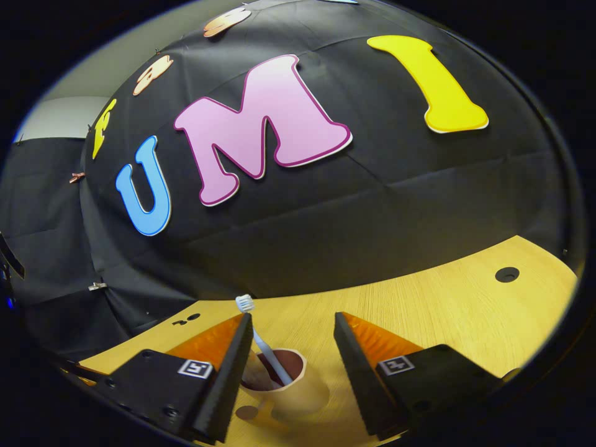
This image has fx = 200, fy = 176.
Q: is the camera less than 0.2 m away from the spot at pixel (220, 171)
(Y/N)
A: N.
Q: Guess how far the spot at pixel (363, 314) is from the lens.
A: It's roughly 0.311 m from the lens.
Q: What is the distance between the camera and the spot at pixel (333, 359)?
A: 0.220 m or so.
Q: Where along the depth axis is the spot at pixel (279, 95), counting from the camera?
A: Roughly 0.316 m.
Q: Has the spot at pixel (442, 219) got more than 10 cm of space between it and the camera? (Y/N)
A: Y.
